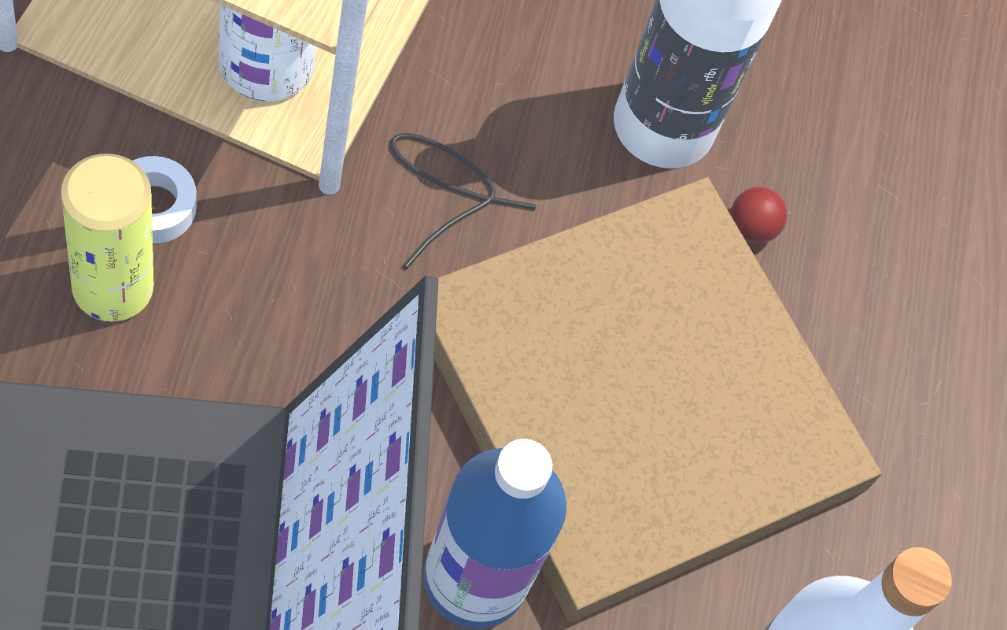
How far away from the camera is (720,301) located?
1.302m

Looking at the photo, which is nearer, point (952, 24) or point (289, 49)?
point (289, 49)

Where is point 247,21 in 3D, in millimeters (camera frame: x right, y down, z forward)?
(-168, -192, 1257)

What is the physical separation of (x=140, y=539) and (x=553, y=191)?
383mm

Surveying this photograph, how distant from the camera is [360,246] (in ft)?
4.308

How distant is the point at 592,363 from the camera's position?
126.7 cm

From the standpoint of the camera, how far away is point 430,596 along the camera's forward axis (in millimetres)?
1206

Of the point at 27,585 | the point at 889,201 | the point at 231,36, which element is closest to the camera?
the point at 27,585

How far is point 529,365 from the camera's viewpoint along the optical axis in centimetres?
125.9

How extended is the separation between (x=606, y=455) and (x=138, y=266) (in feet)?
1.054

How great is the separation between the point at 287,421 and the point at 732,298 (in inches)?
12.32

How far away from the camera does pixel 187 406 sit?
123.1 cm

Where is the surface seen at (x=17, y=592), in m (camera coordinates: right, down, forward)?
(-0.294, 0.168, 1.162)

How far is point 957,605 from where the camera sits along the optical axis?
126.4 centimetres

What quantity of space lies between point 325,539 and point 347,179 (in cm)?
31.4

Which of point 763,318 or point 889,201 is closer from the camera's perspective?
point 763,318

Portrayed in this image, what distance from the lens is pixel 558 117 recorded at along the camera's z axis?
4.537 feet
